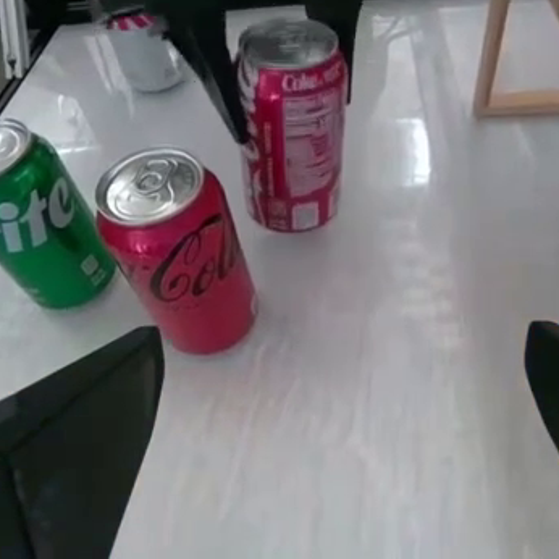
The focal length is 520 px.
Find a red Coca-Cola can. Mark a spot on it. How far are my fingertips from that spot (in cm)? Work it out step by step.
Where the fingertips would meet: pixel (345, 355), depth ≈ 10.9 cm
Red Coca-Cola can: pixel (167, 233), depth ≈ 24.5 cm
Forward = object depth − fingertip depth = 24.5 − 10.9 = 13.6 cm
Right of the fingertips ≈ -7.0 cm
Down from the fingertips ≈ -3.4 cm
Straight-line distance = √(forward² + right² + down²) = √(13.6² + (-7.0)² + (-3.4)²) = 15.7 cm
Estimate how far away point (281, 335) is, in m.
0.34
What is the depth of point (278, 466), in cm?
28.7
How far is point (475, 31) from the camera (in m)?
0.54
